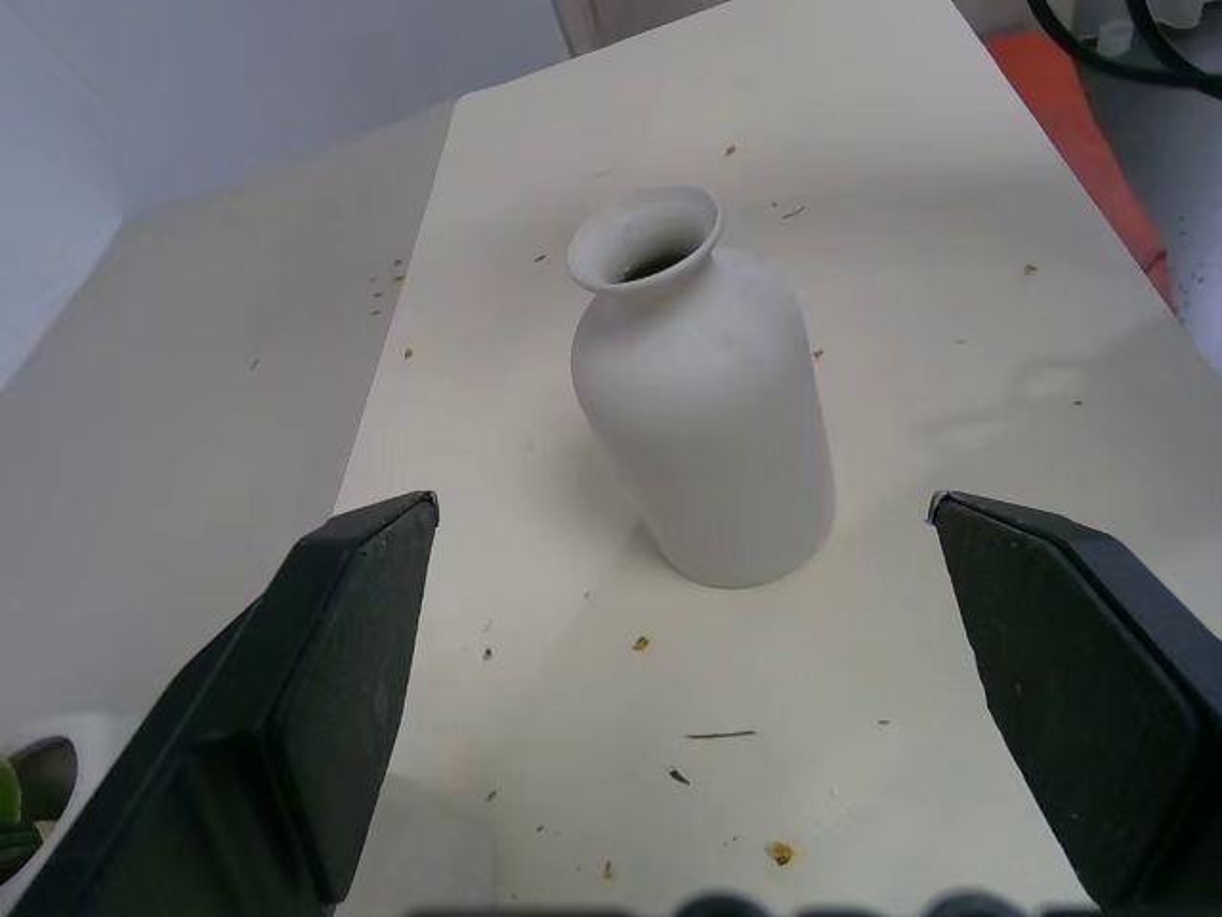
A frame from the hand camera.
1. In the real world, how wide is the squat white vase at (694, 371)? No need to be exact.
8 cm.
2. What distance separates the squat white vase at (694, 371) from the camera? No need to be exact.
22 cm.
